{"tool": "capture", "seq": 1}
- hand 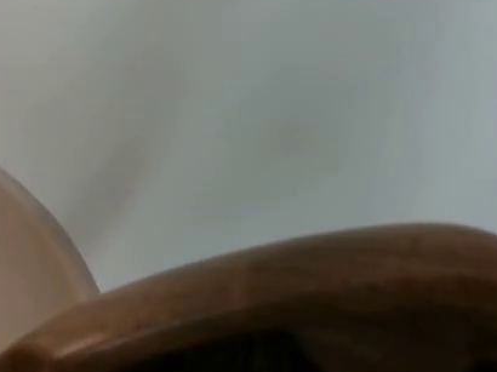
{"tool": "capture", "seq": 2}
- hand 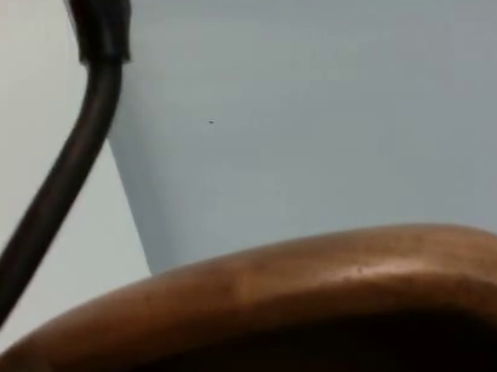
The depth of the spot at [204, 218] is 615 millimetres.
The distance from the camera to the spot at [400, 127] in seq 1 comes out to 401 millimetres.
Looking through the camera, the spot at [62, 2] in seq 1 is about 369 millimetres away.
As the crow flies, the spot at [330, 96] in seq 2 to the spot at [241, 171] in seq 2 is 102 millimetres.
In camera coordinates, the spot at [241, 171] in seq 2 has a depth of 575 millimetres.
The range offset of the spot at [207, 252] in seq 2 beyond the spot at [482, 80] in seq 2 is 168 millimetres.
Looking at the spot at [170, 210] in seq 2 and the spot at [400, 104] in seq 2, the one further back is the spot at [170, 210] in seq 2.
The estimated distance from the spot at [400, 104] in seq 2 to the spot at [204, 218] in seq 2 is 202 millimetres.
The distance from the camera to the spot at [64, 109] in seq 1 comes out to 363 millimetres.
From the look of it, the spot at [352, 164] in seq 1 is 393 millimetres from the camera.
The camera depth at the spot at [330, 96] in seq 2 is 511 millimetres.
